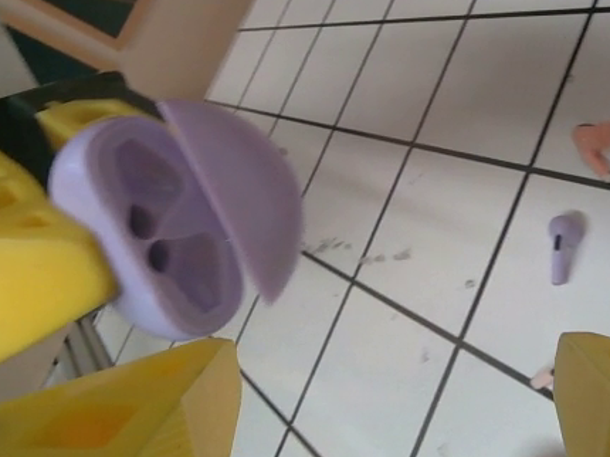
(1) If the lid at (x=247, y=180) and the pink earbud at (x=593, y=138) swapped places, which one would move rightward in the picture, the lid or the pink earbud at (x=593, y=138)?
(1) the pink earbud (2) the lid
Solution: (2)
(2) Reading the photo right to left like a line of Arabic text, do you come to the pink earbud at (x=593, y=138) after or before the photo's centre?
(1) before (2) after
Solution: (1)
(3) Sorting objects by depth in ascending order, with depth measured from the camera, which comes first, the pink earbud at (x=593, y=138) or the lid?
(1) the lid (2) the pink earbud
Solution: (1)
